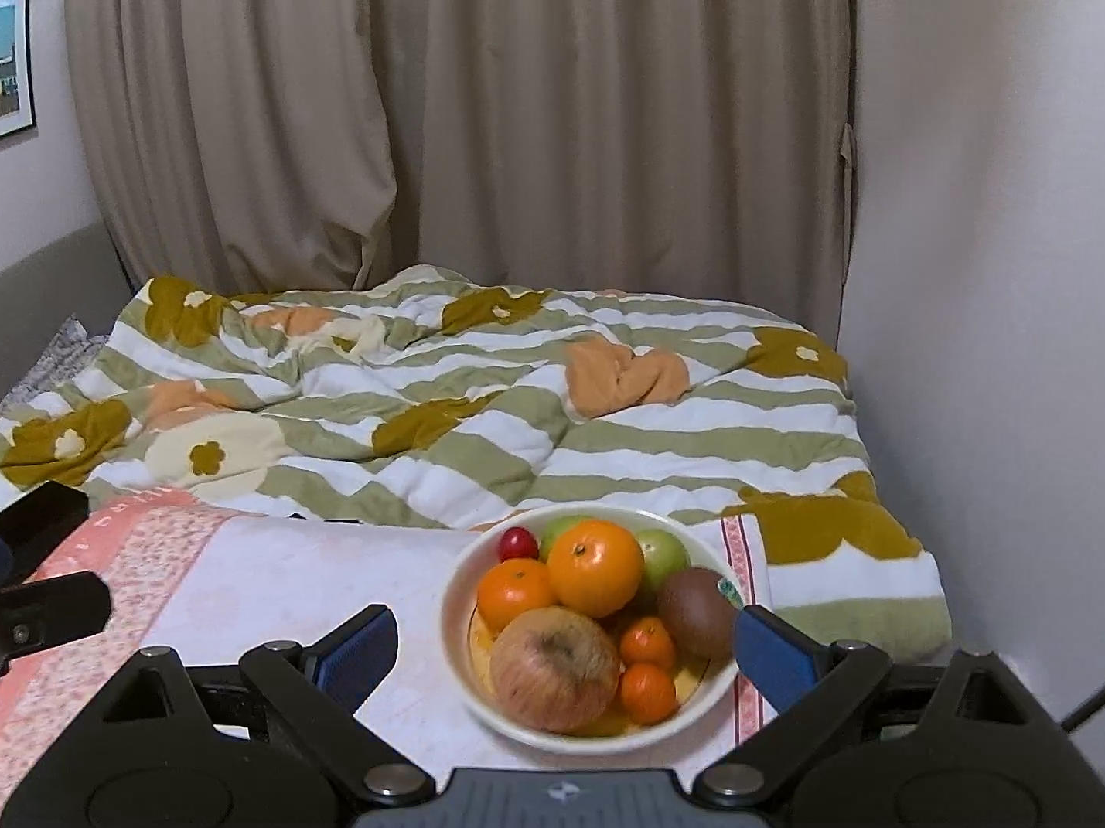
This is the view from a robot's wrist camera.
**If you stood behind the lens, would the brown kiwi be on your right compared to the red cherry tomato at pixel x=516, y=543?
[A] yes
[B] no**
A

**If this photo were printed on thin paper and viewed through the back against a light, would the brown kiwi appear to the left or right of the red cherry tomato at pixel x=516, y=543?
[A] left
[B] right**
A

